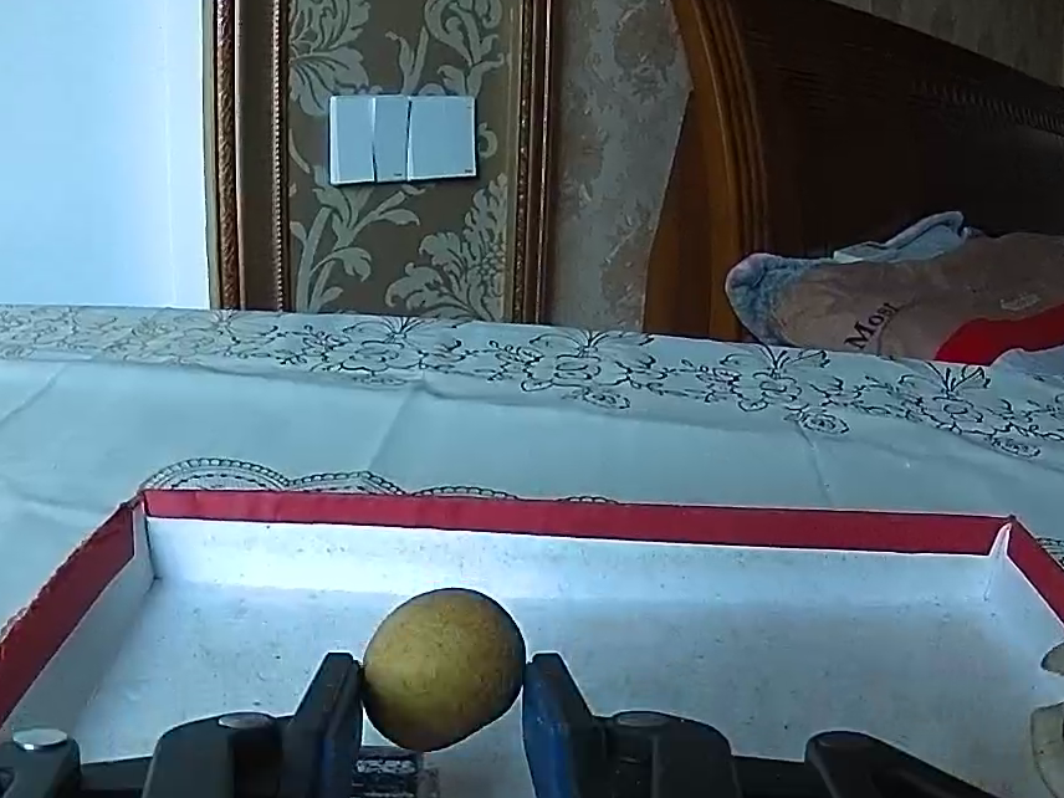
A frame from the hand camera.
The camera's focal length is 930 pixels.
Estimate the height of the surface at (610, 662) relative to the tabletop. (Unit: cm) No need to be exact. Its height is 0 centimetres.
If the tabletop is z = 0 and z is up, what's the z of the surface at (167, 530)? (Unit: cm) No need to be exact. It's 2 centimetres up.
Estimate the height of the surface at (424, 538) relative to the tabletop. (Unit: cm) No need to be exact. Its height is 2 centimetres.
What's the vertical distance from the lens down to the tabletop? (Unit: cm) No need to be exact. The camera is at 17 centimetres.
